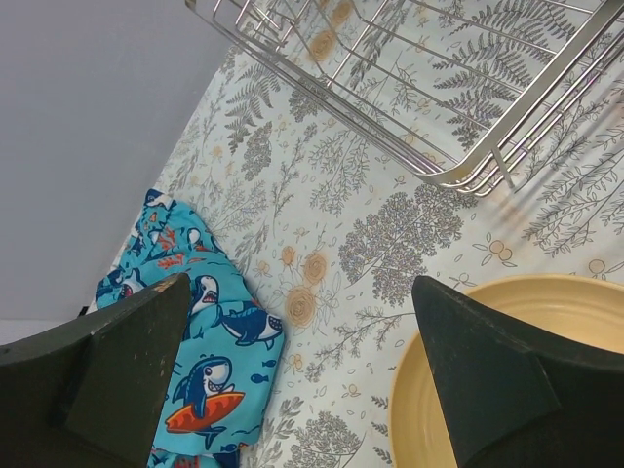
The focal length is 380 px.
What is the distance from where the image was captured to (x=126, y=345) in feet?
0.320

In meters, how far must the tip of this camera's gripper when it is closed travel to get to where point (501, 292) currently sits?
0.159

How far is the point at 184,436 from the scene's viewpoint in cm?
36.0

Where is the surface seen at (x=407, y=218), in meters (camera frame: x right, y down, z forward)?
(0.086, -0.016, 0.320)

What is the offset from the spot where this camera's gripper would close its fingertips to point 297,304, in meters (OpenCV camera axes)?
(-0.005, 0.048, 0.229)

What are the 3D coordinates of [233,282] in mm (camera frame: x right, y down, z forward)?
(-73, 46, 397)

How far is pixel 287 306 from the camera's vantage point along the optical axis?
0.387 m

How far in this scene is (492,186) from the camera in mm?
276

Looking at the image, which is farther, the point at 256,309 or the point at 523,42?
the point at 256,309

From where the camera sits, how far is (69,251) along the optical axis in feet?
2.083

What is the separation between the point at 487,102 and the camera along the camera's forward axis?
294 mm

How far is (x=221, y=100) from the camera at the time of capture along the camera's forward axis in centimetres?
53.8

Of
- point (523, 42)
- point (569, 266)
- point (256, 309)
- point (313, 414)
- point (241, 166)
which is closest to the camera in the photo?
point (569, 266)

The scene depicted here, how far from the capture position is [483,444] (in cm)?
9.3

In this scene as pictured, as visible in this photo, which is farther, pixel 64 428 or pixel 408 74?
pixel 408 74

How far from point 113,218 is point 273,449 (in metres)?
0.468

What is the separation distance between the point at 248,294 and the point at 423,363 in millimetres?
191

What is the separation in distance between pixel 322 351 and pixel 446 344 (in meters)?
0.245

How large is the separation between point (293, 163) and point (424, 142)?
15.8cm

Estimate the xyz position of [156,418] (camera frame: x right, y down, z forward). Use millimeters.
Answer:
(-46, 56, 118)

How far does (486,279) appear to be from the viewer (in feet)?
0.889

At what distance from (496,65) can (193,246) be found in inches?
14.43

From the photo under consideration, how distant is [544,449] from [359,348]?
0.260m

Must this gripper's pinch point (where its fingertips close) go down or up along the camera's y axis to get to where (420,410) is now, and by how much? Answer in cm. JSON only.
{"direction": "down", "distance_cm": 10.3}

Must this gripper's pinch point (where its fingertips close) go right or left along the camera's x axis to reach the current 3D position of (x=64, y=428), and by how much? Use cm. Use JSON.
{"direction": "left", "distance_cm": 4.5}

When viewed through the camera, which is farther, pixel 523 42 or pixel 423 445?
pixel 523 42

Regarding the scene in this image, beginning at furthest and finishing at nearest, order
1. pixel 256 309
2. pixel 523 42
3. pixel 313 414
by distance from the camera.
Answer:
pixel 256 309
pixel 313 414
pixel 523 42
